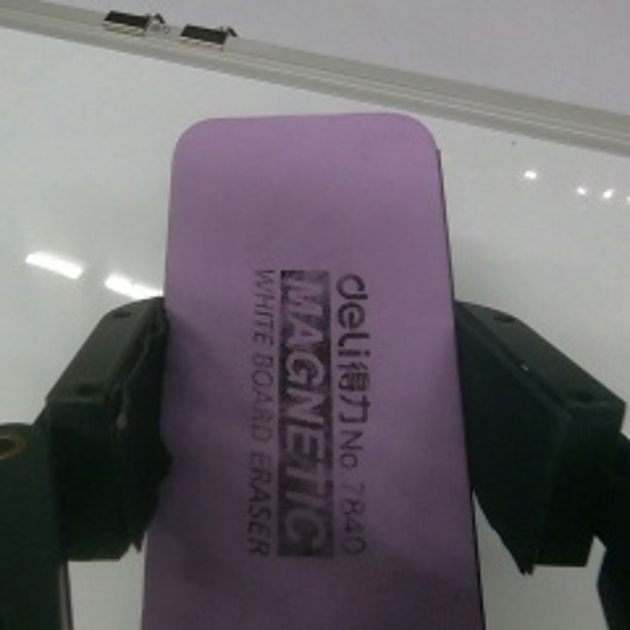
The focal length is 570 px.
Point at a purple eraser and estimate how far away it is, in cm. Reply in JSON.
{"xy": [313, 526], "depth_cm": 7.9}
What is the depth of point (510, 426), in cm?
7.4
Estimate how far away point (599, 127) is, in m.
0.198
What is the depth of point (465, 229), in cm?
18.4
